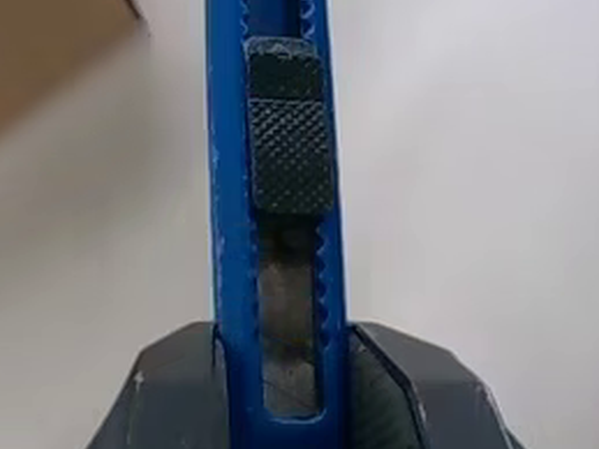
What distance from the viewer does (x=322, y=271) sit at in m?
0.10

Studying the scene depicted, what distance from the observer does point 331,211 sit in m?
0.10

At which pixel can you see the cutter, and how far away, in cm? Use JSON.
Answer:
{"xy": [269, 135], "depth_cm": 10.2}

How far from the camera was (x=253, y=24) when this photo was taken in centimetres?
11.5

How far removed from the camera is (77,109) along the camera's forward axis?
204 millimetres

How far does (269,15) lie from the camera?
0.12m

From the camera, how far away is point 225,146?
4.04 inches

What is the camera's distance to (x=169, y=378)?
7.8cm

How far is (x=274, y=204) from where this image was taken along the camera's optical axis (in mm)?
98

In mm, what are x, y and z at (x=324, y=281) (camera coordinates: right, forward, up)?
(3, 97, -6)

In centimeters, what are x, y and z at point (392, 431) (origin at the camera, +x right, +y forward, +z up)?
(0.8, 7.7, -1.8)
